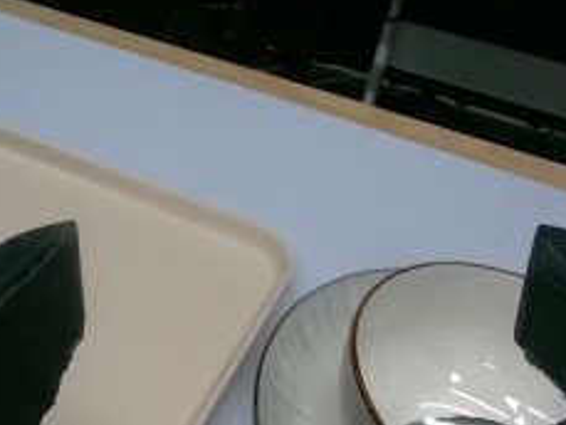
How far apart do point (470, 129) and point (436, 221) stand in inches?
69.40

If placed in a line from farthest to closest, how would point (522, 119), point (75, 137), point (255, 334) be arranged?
point (522, 119)
point (75, 137)
point (255, 334)

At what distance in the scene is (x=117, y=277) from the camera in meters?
0.28

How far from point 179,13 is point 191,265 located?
1.47 metres

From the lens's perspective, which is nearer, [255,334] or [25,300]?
[25,300]

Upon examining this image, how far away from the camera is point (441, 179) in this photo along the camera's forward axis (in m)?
0.44

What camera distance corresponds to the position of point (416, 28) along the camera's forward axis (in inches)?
68.46

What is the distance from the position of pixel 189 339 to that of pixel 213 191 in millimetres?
134

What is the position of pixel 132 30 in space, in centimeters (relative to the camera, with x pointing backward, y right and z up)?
(-157.2, -44.7, 53.7)

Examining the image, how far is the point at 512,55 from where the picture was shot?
65.82 inches

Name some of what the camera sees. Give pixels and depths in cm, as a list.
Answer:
- glossy white bowl [465,364]: 22.7 cm
- ribbed saucer [305,386]: 22.1 cm

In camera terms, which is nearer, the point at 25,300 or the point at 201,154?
the point at 25,300

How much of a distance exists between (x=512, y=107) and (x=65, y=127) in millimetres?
2016

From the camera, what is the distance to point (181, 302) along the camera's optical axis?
27.3 centimetres

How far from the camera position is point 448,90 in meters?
2.16

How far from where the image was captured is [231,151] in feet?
1.35

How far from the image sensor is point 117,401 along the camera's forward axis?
0.22 metres

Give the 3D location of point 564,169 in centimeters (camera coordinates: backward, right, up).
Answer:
(-53.5, 27.0, 4.1)
